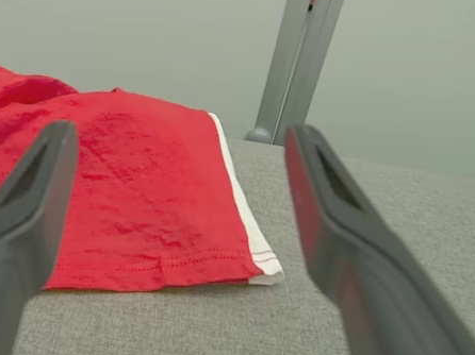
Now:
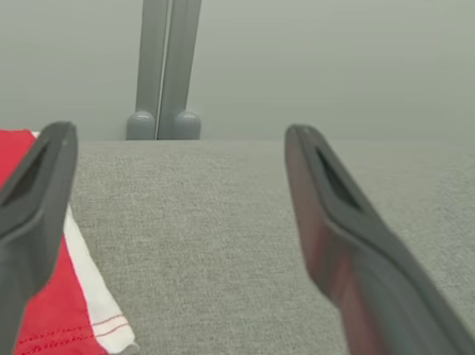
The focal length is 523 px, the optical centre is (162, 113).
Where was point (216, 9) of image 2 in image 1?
[346, 44]
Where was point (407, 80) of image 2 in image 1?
out of view
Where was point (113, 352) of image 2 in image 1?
[267, 273]
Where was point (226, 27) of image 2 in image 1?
[352, 61]
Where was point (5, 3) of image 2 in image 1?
[161, 16]
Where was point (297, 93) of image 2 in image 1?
[411, 133]
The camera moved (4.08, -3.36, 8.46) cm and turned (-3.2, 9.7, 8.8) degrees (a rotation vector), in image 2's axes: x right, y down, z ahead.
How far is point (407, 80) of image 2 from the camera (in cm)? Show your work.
Match in image 1: out of view, so can't triangulate
Estimated depth ~ 78.1 cm
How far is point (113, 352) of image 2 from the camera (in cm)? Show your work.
Match in image 1: (267, 273)
Lens distortion: small
Without the rotation = (267, 273) rotated by (3.2, -9.7, -8.8) degrees = (197, 228)
Disparity in y = 228 - 352 = -124 px
Pixels from centre = 228 - 113 = 115 px
Depth = (focal length * move down - pixels from centre * move ahead) / disparity = (523 * (-3.36) - 115 * 8.46) / (-124) = (-1757.28 - 972.9) / (-124) = -2730.18 / (-124) = 22.0 cm
